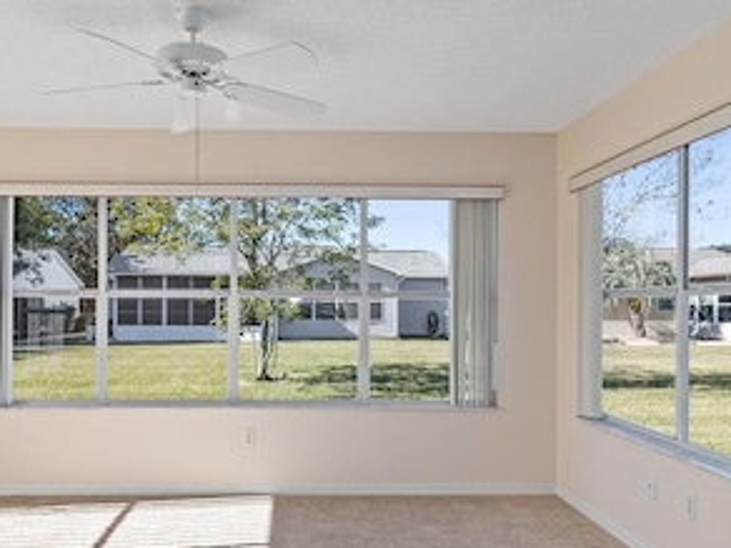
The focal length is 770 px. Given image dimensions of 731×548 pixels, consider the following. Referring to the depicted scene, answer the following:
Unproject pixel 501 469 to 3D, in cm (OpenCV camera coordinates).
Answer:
(93, 137, 536)

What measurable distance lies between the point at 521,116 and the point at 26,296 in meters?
3.56

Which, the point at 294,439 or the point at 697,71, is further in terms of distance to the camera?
the point at 294,439

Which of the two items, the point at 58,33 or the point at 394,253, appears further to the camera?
the point at 394,253

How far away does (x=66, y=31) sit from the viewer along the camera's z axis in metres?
3.39

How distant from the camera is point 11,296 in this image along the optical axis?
518cm

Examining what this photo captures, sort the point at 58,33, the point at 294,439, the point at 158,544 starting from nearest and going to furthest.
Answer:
the point at 58,33
the point at 158,544
the point at 294,439

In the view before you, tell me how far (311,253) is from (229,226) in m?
0.62

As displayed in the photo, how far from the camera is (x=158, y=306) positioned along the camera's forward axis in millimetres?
5345

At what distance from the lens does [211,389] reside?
5335 millimetres

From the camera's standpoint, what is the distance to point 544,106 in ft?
15.7

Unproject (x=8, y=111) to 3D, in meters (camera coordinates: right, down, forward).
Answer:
(-2.24, -1.01, 4.70)

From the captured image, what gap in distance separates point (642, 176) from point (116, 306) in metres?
3.50

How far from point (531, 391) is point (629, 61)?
2.36 metres

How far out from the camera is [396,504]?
503 centimetres

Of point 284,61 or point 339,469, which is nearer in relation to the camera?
point 284,61

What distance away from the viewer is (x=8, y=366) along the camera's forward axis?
16.8 ft

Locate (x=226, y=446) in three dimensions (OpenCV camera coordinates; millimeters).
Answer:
(-967, 1194, 5177)

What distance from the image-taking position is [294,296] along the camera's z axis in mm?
5440

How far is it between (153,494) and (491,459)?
2.34 metres

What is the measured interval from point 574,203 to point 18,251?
3.81 m

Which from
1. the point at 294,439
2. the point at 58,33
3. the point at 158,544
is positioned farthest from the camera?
the point at 294,439

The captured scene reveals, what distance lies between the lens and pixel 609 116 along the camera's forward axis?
4692 mm
